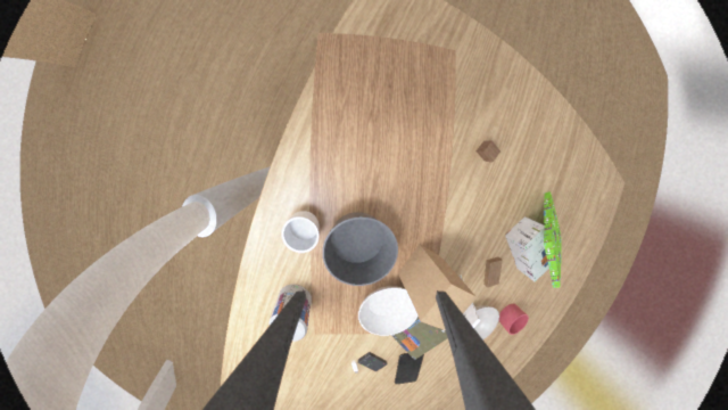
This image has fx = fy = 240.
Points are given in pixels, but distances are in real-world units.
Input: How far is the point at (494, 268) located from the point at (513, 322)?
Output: 26 cm
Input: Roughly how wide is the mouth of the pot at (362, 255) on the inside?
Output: 13 cm
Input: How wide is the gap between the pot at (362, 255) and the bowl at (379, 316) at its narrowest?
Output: 4 cm
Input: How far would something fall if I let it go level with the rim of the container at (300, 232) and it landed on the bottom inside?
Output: 5 cm
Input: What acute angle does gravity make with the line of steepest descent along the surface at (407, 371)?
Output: 90 degrees
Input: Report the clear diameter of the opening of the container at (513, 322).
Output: 7 cm
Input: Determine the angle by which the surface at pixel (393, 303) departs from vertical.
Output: 90 degrees
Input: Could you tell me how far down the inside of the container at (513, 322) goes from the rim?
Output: 6 cm
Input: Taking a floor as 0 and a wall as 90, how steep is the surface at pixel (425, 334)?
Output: 14 degrees
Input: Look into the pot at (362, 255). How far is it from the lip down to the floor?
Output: 7 cm
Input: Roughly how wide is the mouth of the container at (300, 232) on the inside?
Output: 6 cm
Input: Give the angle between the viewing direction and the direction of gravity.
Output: 15 degrees
